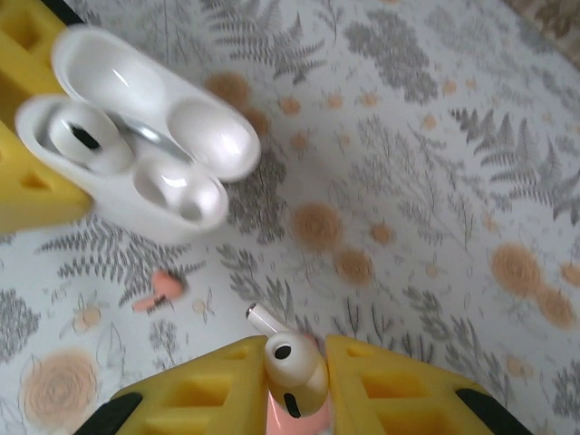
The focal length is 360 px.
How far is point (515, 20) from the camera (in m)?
0.434
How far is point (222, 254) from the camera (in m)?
0.256
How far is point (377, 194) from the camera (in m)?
0.299
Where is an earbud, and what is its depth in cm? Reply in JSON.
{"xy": [83, 133], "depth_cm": 8.8}
